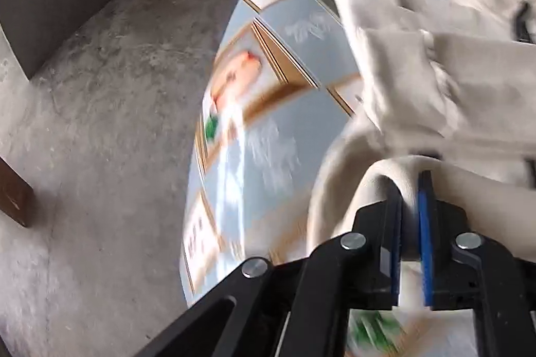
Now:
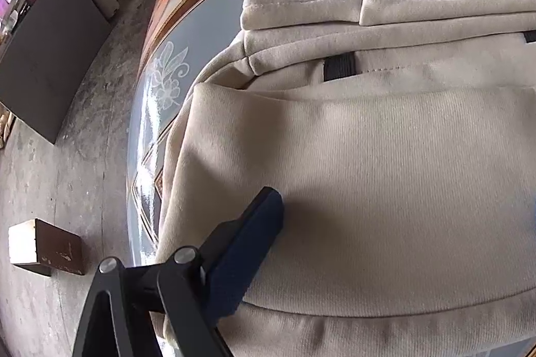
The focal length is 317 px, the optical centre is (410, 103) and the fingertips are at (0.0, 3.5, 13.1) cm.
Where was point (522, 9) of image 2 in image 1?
[527, 144]
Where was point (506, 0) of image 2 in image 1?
[520, 136]
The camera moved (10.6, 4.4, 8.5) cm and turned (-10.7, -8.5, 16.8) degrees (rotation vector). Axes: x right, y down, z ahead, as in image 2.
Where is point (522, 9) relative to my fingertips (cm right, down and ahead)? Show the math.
Same point in image 1: (527, 144)
Lens distortion: too large to triangulate
Depth ≈ 15.8 cm
Right of the camera ≈ 6.0 cm
Down from the camera ≈ -5.1 cm
From the fingertips = (right, down, depth) − fingertips = (6.0, -5.1, 15.8) − (0.0, 3.5, 13.1) = (6.0, -8.6, 2.7) cm
Between the fingers? no
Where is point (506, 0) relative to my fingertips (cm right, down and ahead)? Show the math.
Same point in image 1: (520, 136)
Lens distortion: too large to triangulate
Depth ≈ 15.6 cm
Right of the camera ≈ 5.1 cm
Down from the camera ≈ -5.5 cm
From the fingertips = (right, down, depth) − fingertips = (5.1, -5.5, 15.6) − (0.0, 3.5, 13.1) = (5.1, -9.0, 2.5) cm
Between the fingers? no
